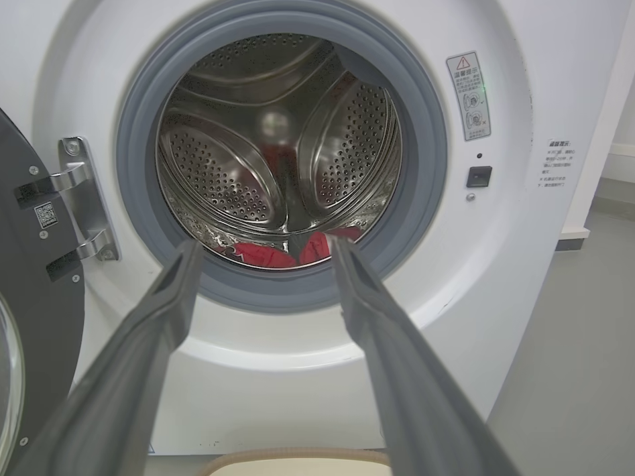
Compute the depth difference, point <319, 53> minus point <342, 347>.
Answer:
approx. 16.2 cm
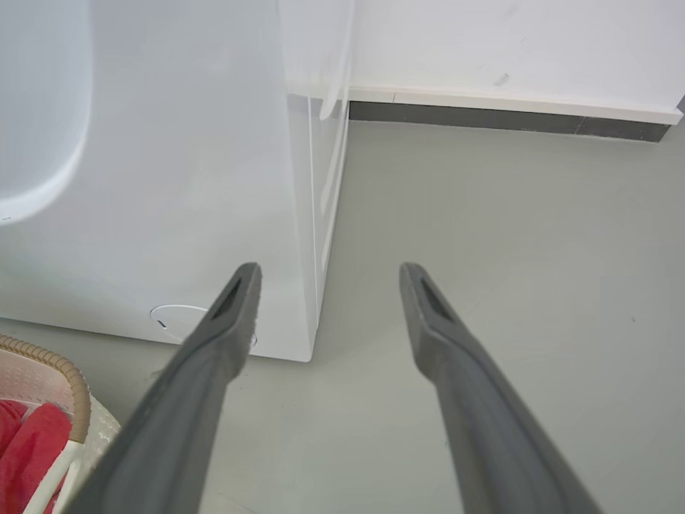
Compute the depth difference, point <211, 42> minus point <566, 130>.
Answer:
approx. -64.2 cm
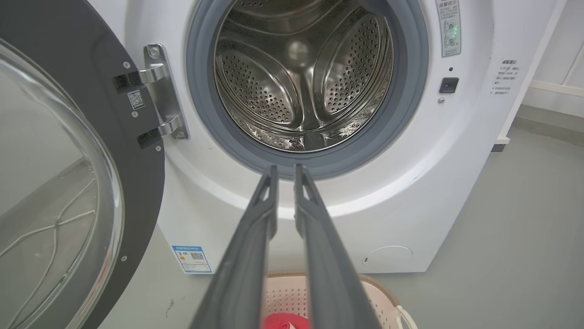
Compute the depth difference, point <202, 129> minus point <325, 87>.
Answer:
approx. -34.9 cm
